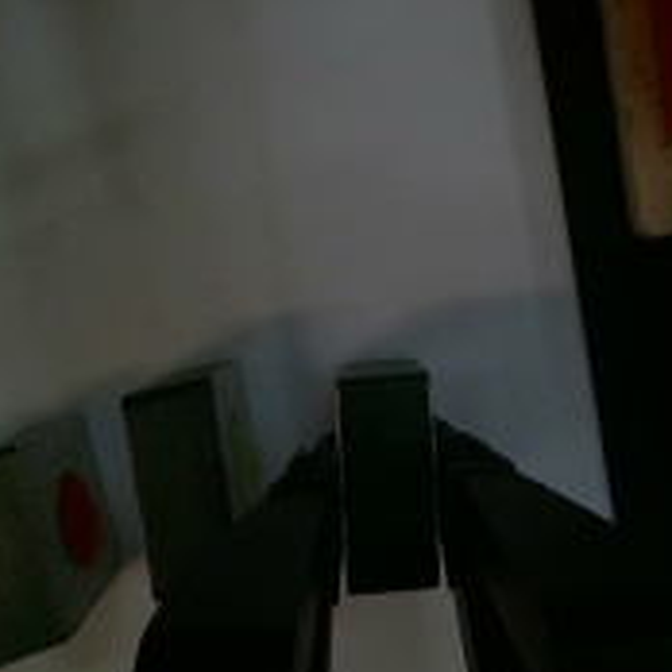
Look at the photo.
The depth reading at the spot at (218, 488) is 0.132 m.
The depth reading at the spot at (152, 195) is 0.162 m.
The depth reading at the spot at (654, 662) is 0.068 m.
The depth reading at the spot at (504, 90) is 0.161 m.
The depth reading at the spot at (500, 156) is 0.162 m.
